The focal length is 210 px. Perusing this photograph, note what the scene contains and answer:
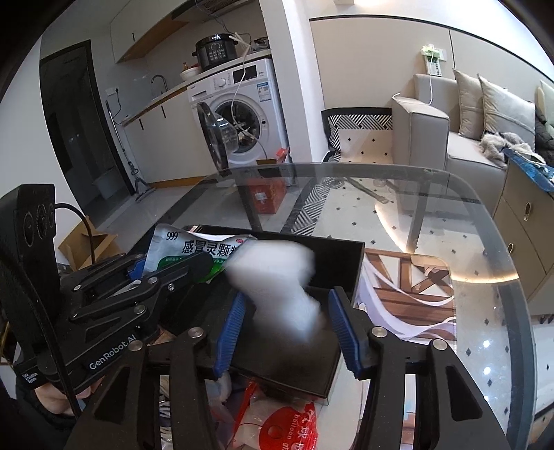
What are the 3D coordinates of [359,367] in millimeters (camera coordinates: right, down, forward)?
(26, 47, 65)

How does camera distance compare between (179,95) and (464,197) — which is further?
(179,95)

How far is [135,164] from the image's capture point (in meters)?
1.764

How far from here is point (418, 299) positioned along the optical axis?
0.184 m

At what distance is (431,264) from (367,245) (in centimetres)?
10.0

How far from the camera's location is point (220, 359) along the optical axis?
0.223 ft

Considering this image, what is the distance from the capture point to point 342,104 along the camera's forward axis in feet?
4.321

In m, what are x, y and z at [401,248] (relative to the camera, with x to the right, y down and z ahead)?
(0.158, 0.012, 0.263)

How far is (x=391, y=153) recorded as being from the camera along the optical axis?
1420mm

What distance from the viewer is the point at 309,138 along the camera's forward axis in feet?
3.621

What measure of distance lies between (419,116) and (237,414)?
97.8 cm

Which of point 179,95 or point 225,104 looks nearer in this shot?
point 225,104

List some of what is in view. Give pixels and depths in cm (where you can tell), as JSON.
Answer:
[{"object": "open black box", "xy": [332, 249], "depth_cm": 17.1}, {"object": "glass desk", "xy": [450, 221]}, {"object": "tiled floor", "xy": [350, 211]}, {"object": "red-and-white packet", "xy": [291, 425]}]

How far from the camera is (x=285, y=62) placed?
32.28 inches

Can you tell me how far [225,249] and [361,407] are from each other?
0.169m

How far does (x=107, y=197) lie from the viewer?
226.4cm

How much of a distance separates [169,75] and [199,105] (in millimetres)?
1361

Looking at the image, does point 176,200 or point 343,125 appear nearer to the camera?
point 343,125
